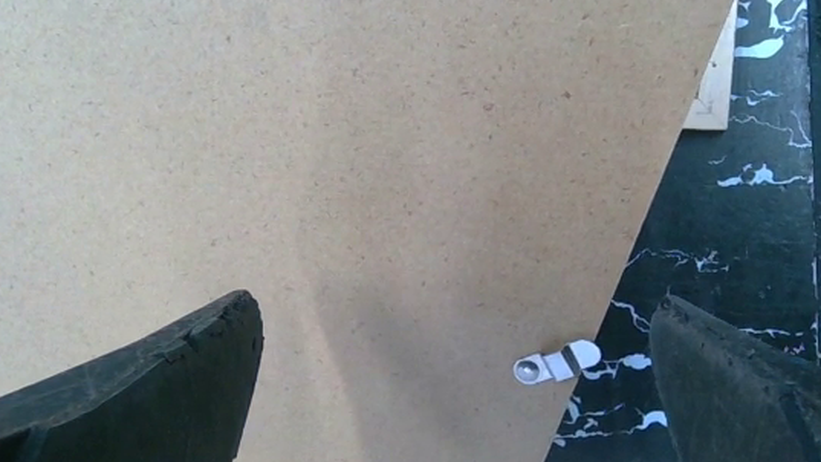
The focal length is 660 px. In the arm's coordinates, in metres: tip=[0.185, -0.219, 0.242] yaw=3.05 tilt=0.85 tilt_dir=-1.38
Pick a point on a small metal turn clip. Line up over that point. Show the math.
Small metal turn clip: pixel (545, 366)
Spot straight below the gripper: (457, 302)
Offset right in the image ≈ 0.019 m
Offset up in the image ≈ -0.015 m
Image right, in the arm's axes = (cos(yaw), sin(yaw)) = (cos(3.05), sin(3.05)) = (-0.996, 0.091)
Image up, in the arm's axes = (-sin(yaw), cos(yaw)) = (-0.091, -0.996)
Move = offset right × image right + offset up × image up = 0.019 × (-0.996, 0.091) + (-0.015) × (-0.091, -0.996) = (-0.018, 0.017) m
Target = tip + move = (0.185, -0.219) + (-0.018, 0.017) = (0.167, -0.202) m
Length of the move = √((-0.018)² + 0.017²) = 0.025 m
Lined up before moving (within 0.02 m)? 0.025 ≥ 0.02, so no
